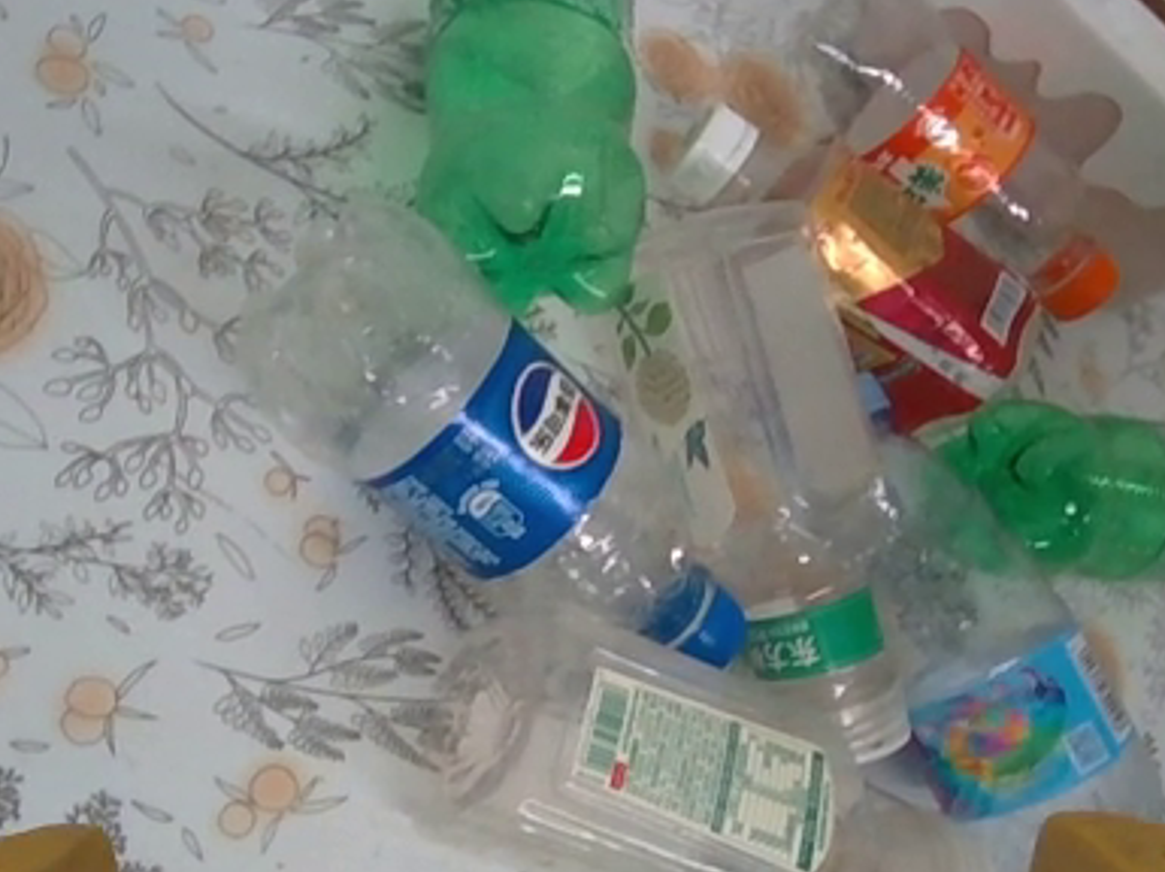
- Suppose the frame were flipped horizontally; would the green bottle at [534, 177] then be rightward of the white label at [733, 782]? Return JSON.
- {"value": "yes"}
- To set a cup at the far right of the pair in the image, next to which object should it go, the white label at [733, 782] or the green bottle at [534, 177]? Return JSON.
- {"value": "the white label"}
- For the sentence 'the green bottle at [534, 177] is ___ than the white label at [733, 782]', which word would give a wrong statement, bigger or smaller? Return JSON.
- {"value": "smaller"}
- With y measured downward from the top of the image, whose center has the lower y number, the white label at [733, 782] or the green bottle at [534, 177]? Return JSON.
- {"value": "the green bottle"}
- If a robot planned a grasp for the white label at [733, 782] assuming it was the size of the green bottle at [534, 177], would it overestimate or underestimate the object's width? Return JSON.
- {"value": "overestimate"}
